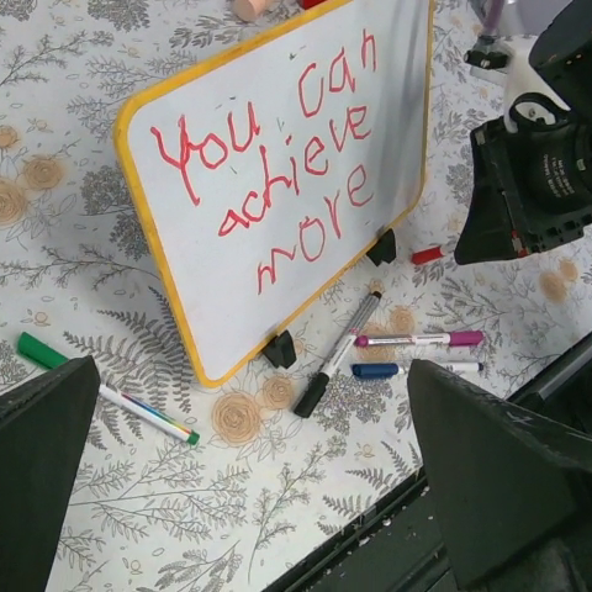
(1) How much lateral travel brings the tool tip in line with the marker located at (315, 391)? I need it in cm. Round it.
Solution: Right 5 cm
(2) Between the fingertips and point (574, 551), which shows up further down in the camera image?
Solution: Point (574, 551)
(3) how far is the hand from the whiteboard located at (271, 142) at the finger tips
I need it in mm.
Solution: 217 mm
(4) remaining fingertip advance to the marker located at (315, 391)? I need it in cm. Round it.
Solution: 14 cm
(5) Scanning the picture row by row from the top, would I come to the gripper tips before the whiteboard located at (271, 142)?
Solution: No
